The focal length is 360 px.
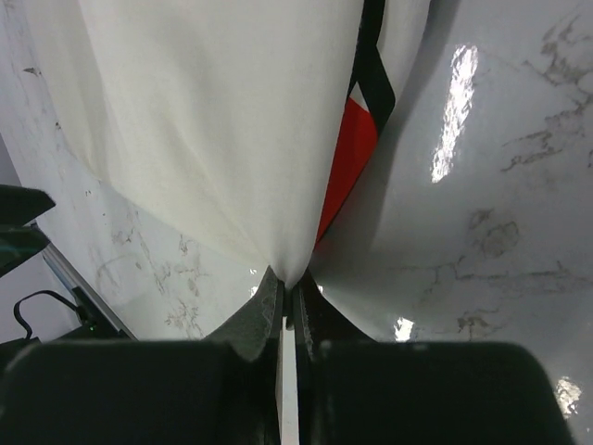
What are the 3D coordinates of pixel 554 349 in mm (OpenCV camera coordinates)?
(67, 32, 92)

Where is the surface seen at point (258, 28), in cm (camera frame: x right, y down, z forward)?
(-1.1, -5.8, 10.8)

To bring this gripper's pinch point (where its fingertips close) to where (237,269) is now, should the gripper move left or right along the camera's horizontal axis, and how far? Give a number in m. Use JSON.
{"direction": "left", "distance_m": 0.028}

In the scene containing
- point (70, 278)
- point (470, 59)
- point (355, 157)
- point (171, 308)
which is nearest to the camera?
point (470, 59)

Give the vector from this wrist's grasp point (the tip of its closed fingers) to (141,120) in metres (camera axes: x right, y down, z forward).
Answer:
(-0.070, -0.069, 0.020)

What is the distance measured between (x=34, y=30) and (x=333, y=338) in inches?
12.88

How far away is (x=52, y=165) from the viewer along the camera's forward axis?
38.8 centimetres

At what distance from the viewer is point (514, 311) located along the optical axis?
0.10m

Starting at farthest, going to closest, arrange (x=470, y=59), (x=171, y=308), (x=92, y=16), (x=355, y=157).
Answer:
(x=171, y=308) → (x=92, y=16) → (x=355, y=157) → (x=470, y=59)

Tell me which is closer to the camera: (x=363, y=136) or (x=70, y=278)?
(x=363, y=136)

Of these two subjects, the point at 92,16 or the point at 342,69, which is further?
the point at 92,16

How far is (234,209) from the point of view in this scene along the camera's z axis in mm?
142

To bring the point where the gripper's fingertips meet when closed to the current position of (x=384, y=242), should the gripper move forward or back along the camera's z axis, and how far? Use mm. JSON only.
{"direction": "back", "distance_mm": 31}

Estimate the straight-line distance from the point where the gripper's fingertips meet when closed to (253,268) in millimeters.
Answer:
22

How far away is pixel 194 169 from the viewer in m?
0.15

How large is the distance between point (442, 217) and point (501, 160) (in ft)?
0.07

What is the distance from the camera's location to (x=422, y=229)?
106 millimetres

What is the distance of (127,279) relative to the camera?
34.9cm

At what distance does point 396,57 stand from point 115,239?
31.0 cm

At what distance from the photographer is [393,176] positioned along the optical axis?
0.349 ft

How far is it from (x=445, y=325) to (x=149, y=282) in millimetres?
255

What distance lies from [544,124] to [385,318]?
0.08 meters

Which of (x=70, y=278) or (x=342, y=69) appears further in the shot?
(x=70, y=278)

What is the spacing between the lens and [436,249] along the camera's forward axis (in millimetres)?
105

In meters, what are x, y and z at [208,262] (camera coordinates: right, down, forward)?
(-0.051, 0.023, 0.212)

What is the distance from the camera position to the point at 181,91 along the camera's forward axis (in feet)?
0.47

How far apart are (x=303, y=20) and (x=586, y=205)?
0.08m
